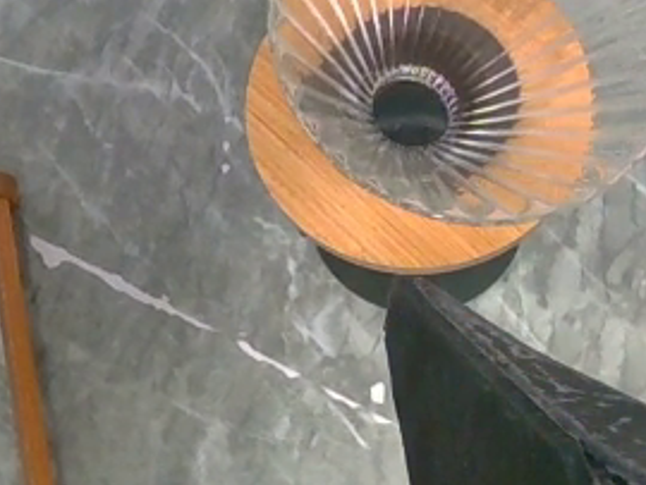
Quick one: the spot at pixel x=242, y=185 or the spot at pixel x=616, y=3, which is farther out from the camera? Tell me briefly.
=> The spot at pixel x=242, y=185, it's more distant.
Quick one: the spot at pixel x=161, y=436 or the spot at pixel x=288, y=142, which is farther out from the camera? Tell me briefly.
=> The spot at pixel x=161, y=436, it's more distant.
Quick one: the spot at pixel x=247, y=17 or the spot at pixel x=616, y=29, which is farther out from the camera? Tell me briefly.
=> The spot at pixel x=247, y=17, it's more distant.
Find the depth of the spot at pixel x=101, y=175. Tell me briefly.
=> Maybe 43.9 cm.
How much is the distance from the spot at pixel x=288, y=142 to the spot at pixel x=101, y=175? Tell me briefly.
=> 18.4 cm or so.
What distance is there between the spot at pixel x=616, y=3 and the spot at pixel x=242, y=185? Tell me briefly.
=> Looks like 21.7 cm.
